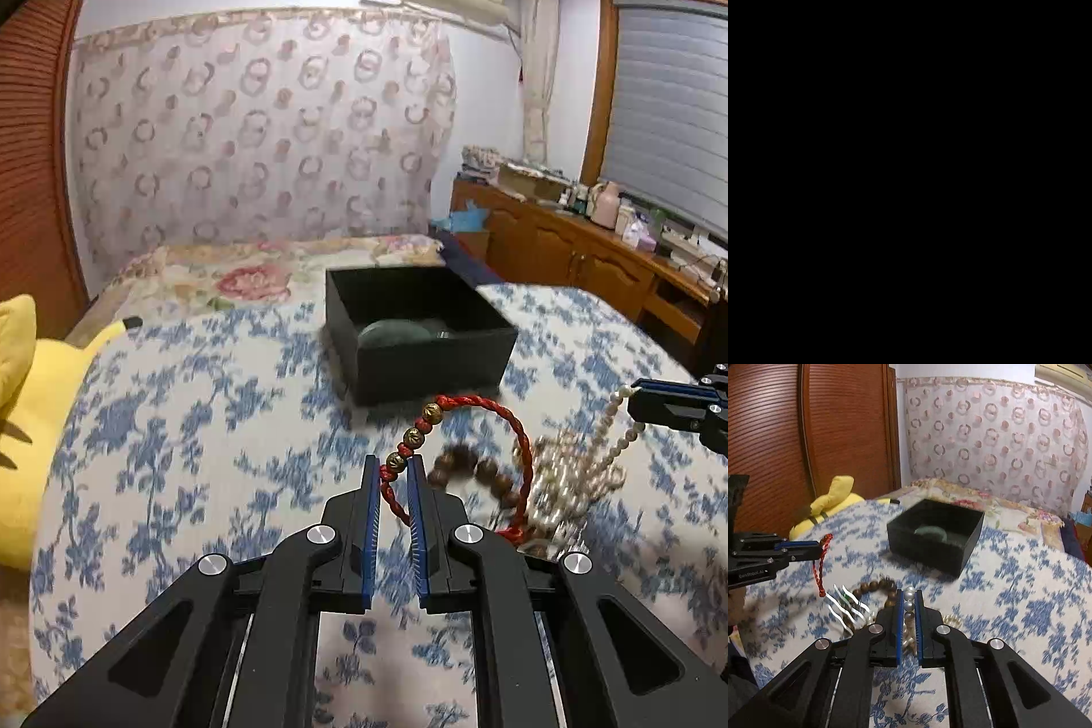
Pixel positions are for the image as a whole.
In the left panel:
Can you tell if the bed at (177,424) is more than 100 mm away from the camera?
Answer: Yes.
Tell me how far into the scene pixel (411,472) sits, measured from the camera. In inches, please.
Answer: Pixel (411,472) lies at roughly 4.3 in from the camera.
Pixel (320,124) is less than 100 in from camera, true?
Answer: Yes.
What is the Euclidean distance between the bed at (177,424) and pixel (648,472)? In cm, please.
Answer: The bed at (177,424) and pixel (648,472) are 37.2 cm apart.
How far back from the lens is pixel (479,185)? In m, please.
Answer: Measured from the camera, pixel (479,185) is 1.918 m away.
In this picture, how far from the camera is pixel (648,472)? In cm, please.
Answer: The range from the camera to pixel (648,472) is 20.7 cm.
